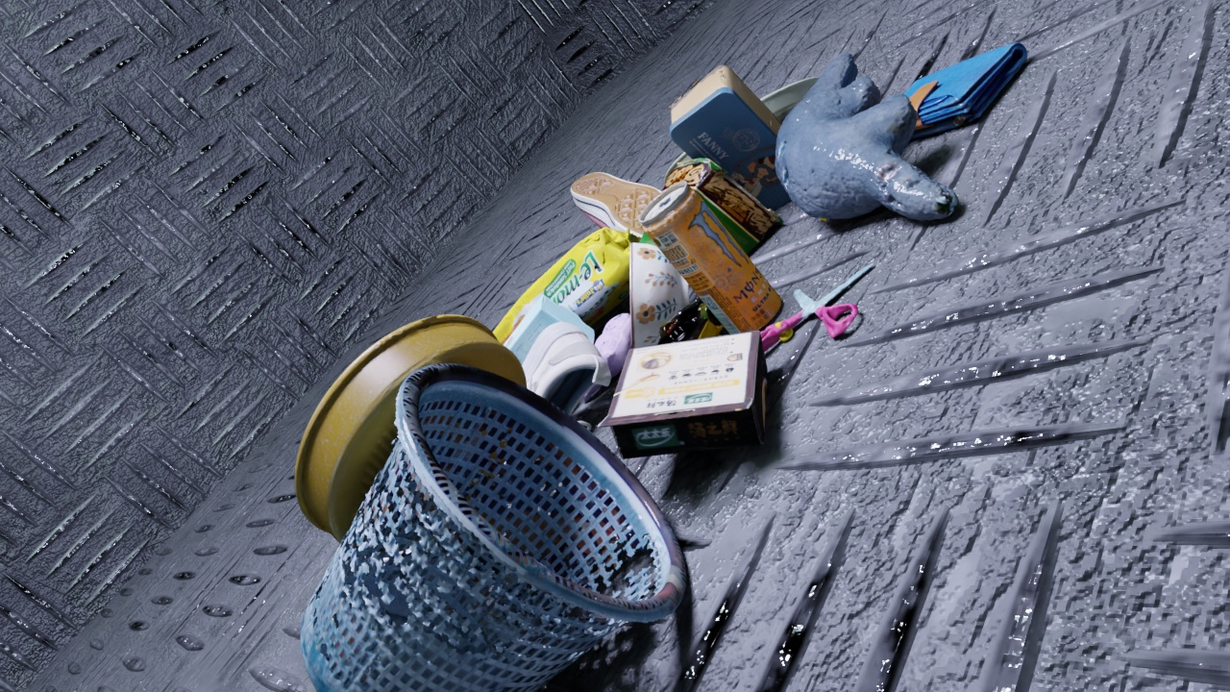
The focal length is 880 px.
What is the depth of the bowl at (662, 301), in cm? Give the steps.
Opposite edges: (647, 242), (647, 346)
Physical span ≈ 11.0 cm
Span in the image = 346 − 242 = 104 px
Depth = focal length × physical span ÷ span in the image = 880 × 11.0 ÷ 104 = 93.1 cm
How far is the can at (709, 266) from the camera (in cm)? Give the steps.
Opposite edges: (657, 195), (765, 326)
Physical span ≈ 15.4 cm
Span in the image = √((765 − 657)² + (326 − 195)²) = 170 px
Depth = focal length × physical span ÷ span in the image = 880 × 15.4 ÷ 170 = 79.7 cm
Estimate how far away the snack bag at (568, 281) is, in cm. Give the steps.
Opposite edges: (502, 342), (627, 233)
Physical span ≈ 20.8 cm
Span in the image = √((627 − 502)² + (342 − 233)²) = 166 px
Depth = focal length × physical span ÷ span in the image = 880 × 20.8 ÷ 166 = 110.3 cm
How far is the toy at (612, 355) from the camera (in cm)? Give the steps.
Opposite edges: (624, 312), (588, 400)
Physical span ≈ 10.6 cm
Span in the image = √((624 − 588)² + (400 − 312)²) = 95 px
Depth = focal length × physical span ÷ span in the image = 880 × 10.6 ÷ 95 = 98.2 cm
